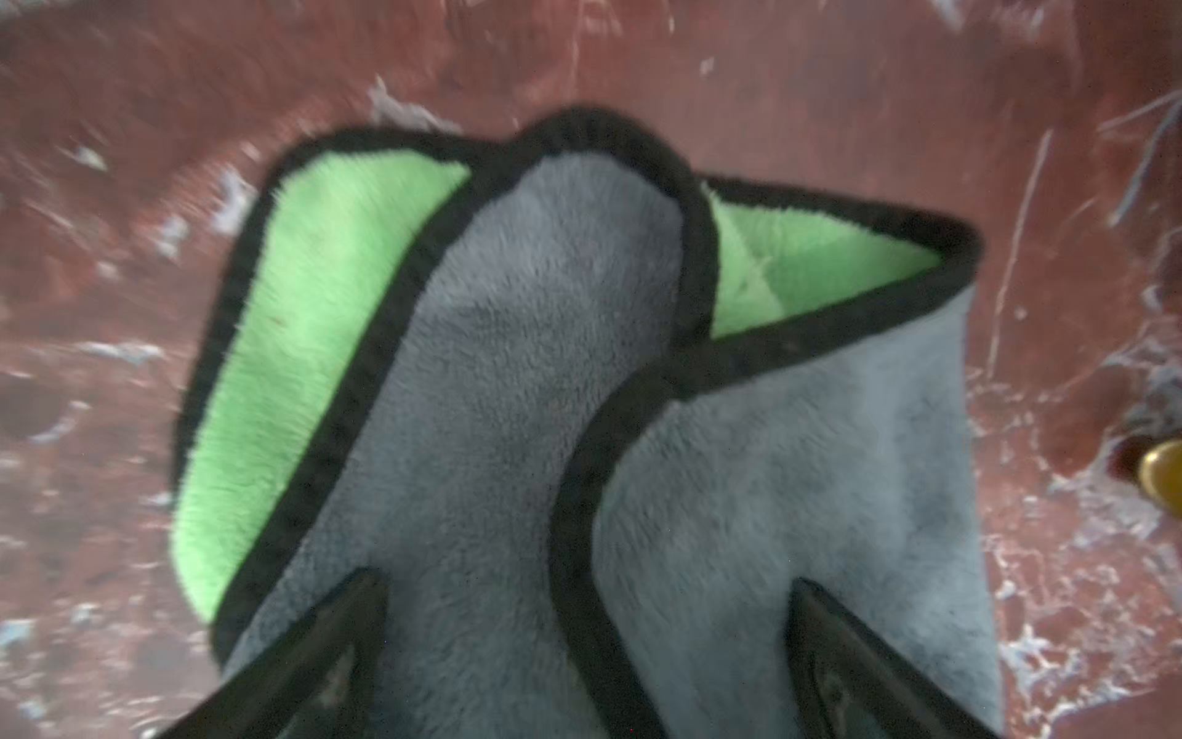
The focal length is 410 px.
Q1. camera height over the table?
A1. ~10.8 cm

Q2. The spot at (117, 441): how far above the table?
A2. ~0.0 cm

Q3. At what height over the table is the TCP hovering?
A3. ~1.5 cm

